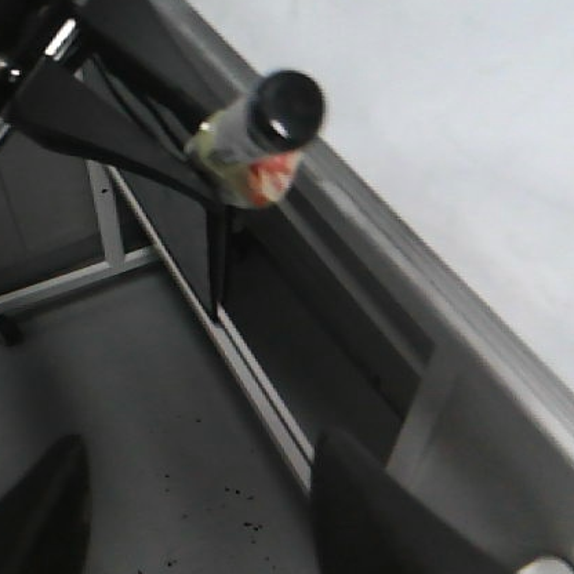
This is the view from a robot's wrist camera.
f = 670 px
**Question:** Robot: what's my move to the whiteboard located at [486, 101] in my own frame, on all axes (metres)? Use signs: + is right and down and forward.
**Answer:** (0.126, -0.046, 0.214)

